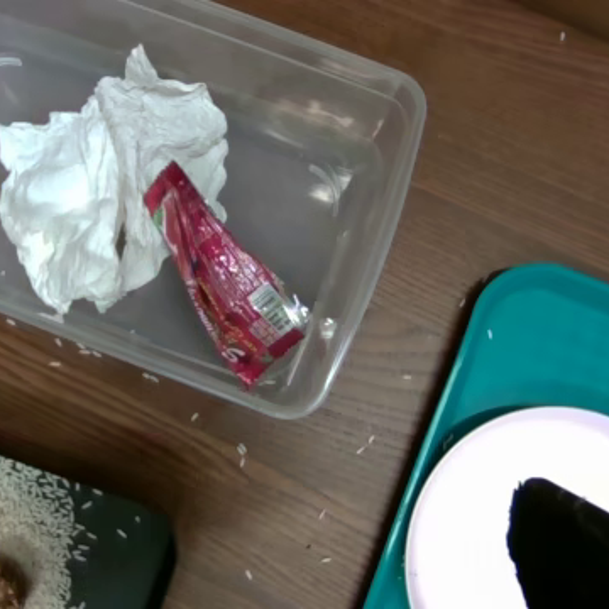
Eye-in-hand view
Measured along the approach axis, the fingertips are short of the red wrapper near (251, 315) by 23.5 cm.
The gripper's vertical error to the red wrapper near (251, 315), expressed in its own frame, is 8.4 cm down.
